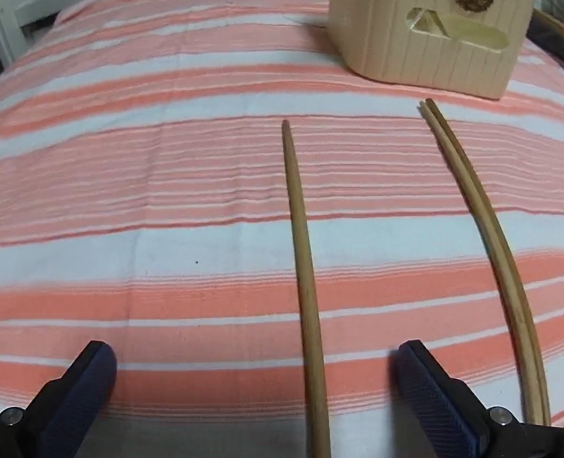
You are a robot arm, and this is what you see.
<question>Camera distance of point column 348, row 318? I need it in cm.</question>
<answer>around 11.8 cm</answer>
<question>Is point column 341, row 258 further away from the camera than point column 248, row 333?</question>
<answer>yes</answer>
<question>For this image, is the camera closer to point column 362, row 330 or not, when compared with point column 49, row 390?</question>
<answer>no</answer>
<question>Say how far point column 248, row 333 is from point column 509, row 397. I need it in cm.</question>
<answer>around 10.7 cm</answer>
